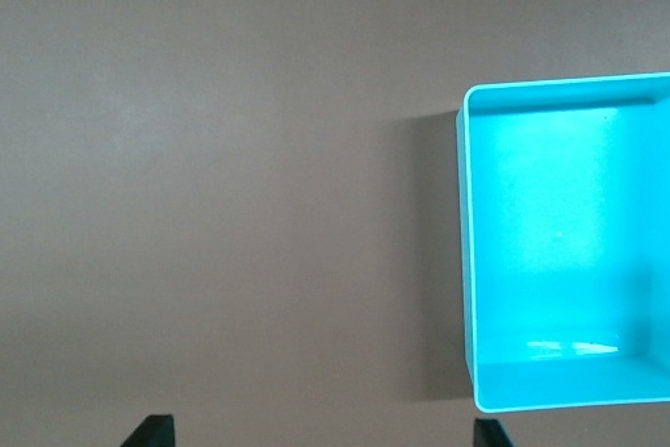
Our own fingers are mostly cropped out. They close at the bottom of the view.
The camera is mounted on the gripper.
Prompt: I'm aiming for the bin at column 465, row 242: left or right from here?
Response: right

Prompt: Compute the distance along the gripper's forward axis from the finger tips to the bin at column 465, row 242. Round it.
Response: 39 centimetres

